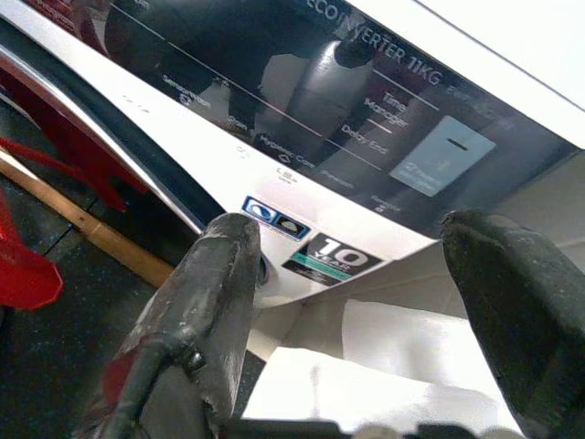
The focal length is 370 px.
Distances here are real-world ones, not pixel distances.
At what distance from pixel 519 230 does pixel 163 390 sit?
0.241ft

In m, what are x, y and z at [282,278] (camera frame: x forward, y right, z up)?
(0.349, -0.013, -0.058)

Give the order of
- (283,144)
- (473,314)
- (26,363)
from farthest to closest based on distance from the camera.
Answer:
(26,363)
(283,144)
(473,314)

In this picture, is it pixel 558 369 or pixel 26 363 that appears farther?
pixel 26 363

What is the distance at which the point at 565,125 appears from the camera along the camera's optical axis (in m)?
0.117

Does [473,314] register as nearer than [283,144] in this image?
Yes

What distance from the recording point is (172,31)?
15.3 centimetres

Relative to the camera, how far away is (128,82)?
19.0cm

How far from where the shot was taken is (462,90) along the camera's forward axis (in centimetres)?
13.1

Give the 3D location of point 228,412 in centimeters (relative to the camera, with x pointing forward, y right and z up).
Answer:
(7.0, -1.3, -3.7)

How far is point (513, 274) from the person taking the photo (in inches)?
2.70

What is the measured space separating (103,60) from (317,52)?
121 millimetres

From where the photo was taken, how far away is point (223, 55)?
15.2 cm

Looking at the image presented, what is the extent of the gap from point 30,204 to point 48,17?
651 mm

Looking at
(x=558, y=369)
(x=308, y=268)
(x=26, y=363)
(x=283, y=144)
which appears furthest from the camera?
(x=26, y=363)

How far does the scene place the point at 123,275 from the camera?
0.680 m

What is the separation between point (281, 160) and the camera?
0.620ft

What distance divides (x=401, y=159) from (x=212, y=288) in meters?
0.125

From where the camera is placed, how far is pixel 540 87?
0.360 ft

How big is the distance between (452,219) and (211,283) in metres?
0.067

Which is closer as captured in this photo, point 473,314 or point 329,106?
point 473,314

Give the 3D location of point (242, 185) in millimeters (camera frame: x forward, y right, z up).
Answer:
(221, -33, 20)

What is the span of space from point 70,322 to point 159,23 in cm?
63.9
